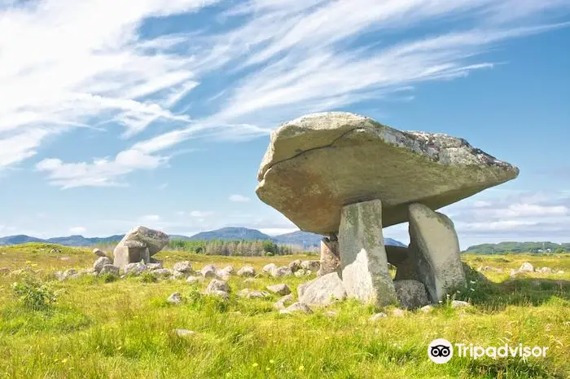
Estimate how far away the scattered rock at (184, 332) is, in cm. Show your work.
Opposite edges: (174, 332), (195, 333)
Actual size: about 33.5 cm
Size in the image = sqrt((195 - 174)^2 + (333 - 332)^2) = 21 px
Focal length: about 480 px
Distance from the camera = focal length * actual size / size in the image = 480 * 33.5 / 21 = 765.7 cm
